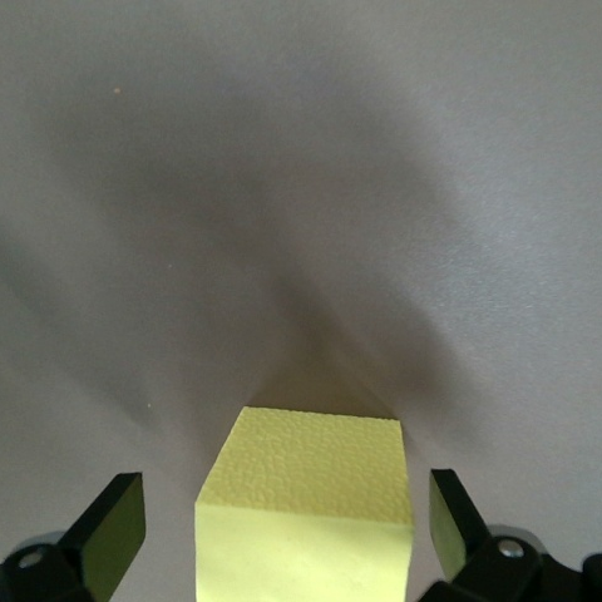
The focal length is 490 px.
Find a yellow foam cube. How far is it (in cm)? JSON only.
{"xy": [306, 517], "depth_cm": 12.6}
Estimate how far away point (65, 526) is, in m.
0.203
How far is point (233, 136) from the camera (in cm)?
16.0
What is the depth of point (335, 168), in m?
0.159
